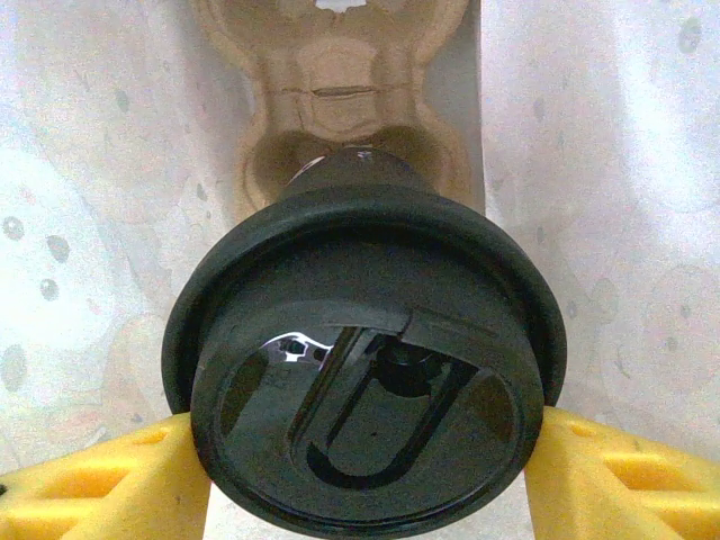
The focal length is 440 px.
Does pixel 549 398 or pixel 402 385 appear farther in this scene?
pixel 549 398

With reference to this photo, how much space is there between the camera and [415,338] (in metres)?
0.070

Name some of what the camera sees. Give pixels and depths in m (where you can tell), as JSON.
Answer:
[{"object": "takeout coffee", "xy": [362, 282], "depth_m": 0.073}, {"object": "brown pulp cup carrier", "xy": [339, 101]}]

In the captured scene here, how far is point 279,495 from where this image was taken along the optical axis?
8.9 centimetres

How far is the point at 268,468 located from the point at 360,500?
2.1 cm

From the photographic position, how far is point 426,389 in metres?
0.078

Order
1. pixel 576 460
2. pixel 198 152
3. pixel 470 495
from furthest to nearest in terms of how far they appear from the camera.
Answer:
pixel 198 152
pixel 470 495
pixel 576 460

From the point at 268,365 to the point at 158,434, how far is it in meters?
0.027

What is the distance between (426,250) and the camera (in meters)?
0.084

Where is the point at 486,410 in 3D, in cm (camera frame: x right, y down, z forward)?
(2.3, 2.6, 8.0)

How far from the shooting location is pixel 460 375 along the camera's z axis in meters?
0.076

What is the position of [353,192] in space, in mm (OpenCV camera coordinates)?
(-1, -14, 81)

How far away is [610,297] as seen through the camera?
22.1 cm

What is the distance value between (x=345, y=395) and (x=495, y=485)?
4.0cm

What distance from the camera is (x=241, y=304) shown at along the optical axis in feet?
0.258

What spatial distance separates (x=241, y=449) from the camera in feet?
0.273

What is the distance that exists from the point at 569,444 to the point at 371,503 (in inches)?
1.64

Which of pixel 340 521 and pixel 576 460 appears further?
pixel 340 521
